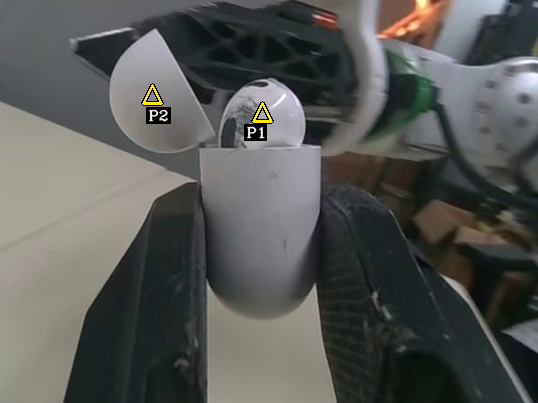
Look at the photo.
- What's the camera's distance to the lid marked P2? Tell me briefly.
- The lid marked P2 sits 4.1 inches from the camera.
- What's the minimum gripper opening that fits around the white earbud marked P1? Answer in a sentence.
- To fit around the white earbud marked P1, the fingers should spread 0.5 inches.
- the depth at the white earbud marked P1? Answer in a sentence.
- From where the picture was taken, the white earbud marked P1 is about 3.3 inches away.
